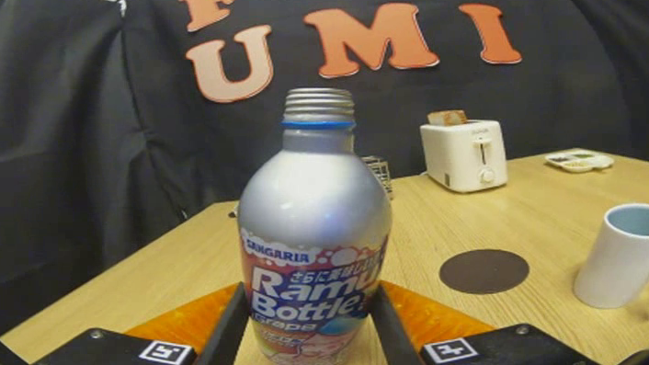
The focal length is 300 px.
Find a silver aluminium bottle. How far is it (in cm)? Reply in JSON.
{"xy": [313, 224], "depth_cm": 10.0}
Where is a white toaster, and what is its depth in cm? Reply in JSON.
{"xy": [464, 155], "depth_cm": 53.3}
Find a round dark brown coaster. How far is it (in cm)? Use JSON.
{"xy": [483, 270], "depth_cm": 27.7}
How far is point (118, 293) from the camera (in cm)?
41.4
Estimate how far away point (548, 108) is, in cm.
74.0
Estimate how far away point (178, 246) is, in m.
0.612
